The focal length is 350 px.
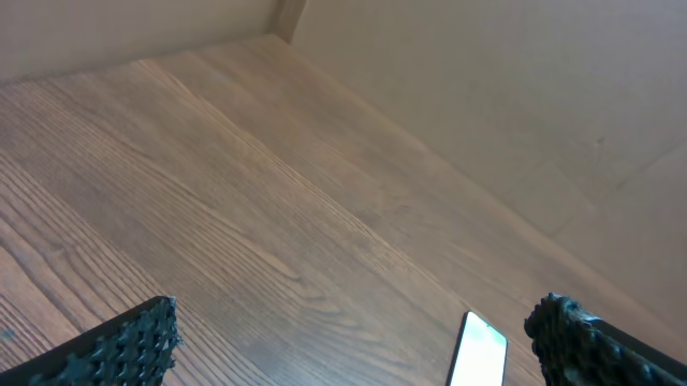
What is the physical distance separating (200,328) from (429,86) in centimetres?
68.6

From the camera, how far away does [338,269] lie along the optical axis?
1.634 ft

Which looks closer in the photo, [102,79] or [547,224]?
[102,79]

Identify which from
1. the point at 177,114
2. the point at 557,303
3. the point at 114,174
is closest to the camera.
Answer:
the point at 557,303

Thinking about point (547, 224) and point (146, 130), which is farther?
point (547, 224)

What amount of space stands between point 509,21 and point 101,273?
79.1 centimetres

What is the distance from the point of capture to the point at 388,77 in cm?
84.0

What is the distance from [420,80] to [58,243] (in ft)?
2.388

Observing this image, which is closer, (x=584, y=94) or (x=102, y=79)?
(x=102, y=79)

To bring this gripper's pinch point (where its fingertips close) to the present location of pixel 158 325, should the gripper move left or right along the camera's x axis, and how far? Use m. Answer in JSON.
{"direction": "left", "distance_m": 0.041}

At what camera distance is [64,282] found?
13.41 inches

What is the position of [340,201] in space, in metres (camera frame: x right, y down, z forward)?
(-0.006, 0.013, 0.597)

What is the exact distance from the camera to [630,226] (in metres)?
0.757

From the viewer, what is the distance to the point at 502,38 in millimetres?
704

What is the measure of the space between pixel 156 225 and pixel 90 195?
0.270 ft

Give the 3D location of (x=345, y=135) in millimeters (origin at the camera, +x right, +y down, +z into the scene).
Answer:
(1, -122, 736)

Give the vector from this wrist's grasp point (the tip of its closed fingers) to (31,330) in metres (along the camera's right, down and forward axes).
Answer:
(-0.276, 0.088, 0.211)

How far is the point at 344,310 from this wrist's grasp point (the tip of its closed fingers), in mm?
382

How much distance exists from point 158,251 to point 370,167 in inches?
16.47

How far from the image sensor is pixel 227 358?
0.360m

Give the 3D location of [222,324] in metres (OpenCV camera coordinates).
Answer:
(-0.133, 0.143, 0.380)

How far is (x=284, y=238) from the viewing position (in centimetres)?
49.3

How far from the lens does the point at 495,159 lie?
81.7cm

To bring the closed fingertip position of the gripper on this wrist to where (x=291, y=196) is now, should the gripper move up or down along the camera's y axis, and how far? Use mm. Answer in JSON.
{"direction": "up", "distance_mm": 29}

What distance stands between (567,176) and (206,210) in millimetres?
745

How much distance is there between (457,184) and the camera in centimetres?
80.8

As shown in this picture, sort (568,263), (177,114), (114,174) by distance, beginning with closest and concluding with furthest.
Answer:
1. (114,174)
2. (177,114)
3. (568,263)
